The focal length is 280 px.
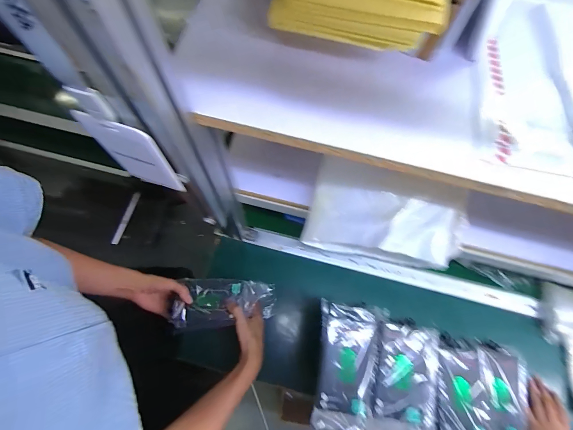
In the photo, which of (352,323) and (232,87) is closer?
(232,87)

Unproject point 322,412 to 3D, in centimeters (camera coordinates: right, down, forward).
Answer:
(5.5, 29.8, 42.2)

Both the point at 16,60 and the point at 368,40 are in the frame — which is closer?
the point at 368,40

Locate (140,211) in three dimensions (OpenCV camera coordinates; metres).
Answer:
(-0.577, -0.012, 1.113)

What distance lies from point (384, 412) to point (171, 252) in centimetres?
100.3

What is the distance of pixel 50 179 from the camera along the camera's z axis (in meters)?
0.731

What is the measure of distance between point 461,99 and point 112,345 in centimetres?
50.9

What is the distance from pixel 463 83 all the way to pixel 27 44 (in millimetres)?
354

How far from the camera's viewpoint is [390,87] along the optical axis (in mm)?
287

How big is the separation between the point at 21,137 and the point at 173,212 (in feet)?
2.495

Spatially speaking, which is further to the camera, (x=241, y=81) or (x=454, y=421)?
(x=454, y=421)

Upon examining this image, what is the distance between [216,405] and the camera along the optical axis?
17.75 inches

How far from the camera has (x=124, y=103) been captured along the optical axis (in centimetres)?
20.6

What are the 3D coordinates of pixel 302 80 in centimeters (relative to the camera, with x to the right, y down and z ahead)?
(1.7, -13.7, 28.6)

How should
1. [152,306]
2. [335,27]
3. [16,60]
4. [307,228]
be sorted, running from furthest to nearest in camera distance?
[16,60]
[152,306]
[307,228]
[335,27]

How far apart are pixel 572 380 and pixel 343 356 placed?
0.602m

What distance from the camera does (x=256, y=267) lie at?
0.819 meters

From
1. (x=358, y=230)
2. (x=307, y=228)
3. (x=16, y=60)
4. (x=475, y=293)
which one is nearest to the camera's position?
(x=358, y=230)

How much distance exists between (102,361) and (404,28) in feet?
1.559

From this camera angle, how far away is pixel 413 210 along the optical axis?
1.273 ft

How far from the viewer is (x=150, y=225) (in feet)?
3.755

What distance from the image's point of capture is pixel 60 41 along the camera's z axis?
162 millimetres

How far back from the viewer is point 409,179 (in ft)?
1.284
